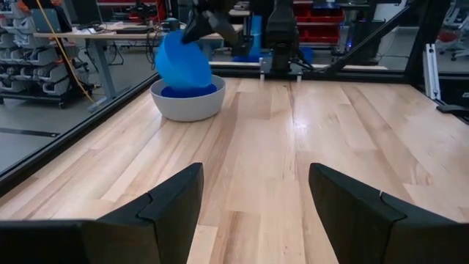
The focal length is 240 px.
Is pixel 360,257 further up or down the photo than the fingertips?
Down
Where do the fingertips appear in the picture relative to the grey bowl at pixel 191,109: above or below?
Below
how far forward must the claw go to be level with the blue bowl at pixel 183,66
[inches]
About 15.4 in
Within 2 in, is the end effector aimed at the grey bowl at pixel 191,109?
No
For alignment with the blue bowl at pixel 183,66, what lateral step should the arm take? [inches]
Left by 4.6 in
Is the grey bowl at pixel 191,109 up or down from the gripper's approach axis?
Down
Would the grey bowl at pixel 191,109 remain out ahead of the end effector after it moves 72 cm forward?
No
